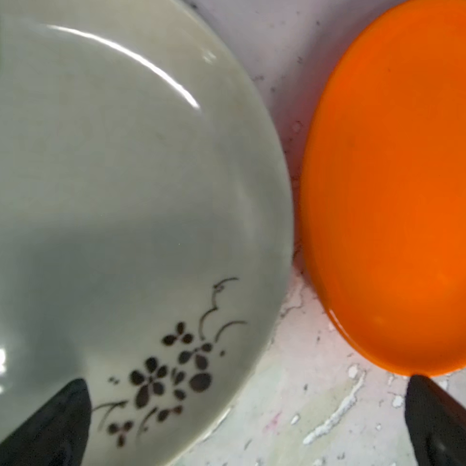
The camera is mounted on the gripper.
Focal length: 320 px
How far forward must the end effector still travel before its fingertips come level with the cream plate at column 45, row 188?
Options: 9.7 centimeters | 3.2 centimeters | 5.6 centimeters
3.2 centimeters
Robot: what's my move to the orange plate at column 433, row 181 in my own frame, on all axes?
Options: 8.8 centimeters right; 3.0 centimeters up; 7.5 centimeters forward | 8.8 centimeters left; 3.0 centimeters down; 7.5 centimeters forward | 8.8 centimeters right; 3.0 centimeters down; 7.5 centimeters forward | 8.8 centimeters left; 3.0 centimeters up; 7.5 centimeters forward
8.8 centimeters right; 3.0 centimeters up; 7.5 centimeters forward
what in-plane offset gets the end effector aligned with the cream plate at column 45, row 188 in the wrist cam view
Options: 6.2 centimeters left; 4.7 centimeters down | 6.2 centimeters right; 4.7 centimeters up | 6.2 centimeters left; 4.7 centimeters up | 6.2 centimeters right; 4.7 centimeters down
6.2 centimeters left; 4.7 centimeters up
